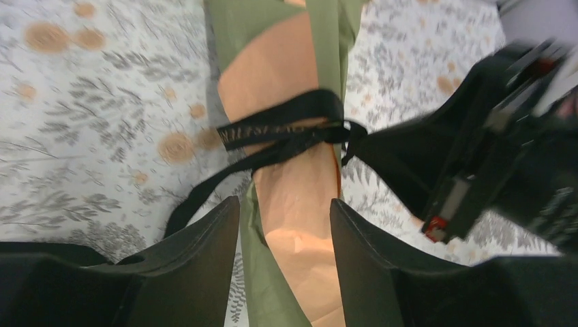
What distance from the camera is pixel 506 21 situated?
73.5 centimetres

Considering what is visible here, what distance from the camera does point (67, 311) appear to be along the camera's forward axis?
38 millimetres

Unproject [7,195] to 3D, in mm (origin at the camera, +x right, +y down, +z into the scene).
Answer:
(-267, 27, 274)

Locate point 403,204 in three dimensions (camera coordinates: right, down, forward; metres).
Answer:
(0.075, 0.025, 0.194)

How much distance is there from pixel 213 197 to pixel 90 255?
0.131 metres

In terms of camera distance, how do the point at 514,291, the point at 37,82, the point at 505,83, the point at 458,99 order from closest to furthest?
the point at 514,291, the point at 505,83, the point at 458,99, the point at 37,82

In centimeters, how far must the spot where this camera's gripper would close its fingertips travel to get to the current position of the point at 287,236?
9.5

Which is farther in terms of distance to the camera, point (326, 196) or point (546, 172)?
point (326, 196)

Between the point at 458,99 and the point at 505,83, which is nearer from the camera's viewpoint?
the point at 505,83

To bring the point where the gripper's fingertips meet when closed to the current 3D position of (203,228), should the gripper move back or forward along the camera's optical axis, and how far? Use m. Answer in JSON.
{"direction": "back", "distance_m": 0.050}

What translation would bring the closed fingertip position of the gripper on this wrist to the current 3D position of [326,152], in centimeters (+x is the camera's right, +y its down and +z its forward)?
(3.1, -3.0, 8.6)

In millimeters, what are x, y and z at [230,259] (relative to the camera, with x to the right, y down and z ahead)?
(-26, 40, 126)

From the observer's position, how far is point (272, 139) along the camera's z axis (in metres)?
0.247

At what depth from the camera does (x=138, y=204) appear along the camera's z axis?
0.313 m

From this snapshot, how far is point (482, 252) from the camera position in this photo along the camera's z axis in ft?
1.587

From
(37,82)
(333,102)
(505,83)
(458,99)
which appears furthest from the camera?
(37,82)

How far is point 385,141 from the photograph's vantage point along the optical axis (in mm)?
198

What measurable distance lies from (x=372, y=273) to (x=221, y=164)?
0.302m

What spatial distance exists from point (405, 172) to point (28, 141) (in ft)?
1.160

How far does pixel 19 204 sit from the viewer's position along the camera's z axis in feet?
0.904

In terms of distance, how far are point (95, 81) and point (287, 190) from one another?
26.2 cm

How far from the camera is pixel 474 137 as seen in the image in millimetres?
136

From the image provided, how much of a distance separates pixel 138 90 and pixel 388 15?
0.458m

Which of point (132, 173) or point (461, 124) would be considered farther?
point (132, 173)

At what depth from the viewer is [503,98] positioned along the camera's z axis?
0.394 ft

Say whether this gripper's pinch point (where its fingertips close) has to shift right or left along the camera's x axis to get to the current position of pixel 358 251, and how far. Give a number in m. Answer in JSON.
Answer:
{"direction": "right", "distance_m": 0.023}

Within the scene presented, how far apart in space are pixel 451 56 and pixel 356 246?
631 millimetres
